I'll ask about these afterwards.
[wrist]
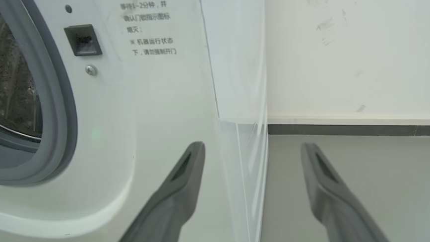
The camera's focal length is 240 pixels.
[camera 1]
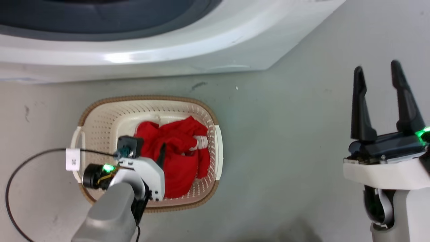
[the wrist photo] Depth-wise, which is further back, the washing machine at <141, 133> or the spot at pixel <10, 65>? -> The spot at pixel <10, 65> is further.
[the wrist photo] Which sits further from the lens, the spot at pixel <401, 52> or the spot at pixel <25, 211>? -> Farther: the spot at pixel <401, 52>
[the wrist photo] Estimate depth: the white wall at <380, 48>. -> About 653 mm.
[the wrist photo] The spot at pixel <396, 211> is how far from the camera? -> The depth is 532 mm.
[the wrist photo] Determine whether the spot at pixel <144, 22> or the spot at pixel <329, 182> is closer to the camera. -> The spot at pixel <329, 182>, it seems.
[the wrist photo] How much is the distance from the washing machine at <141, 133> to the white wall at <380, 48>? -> Looks like 727 mm.
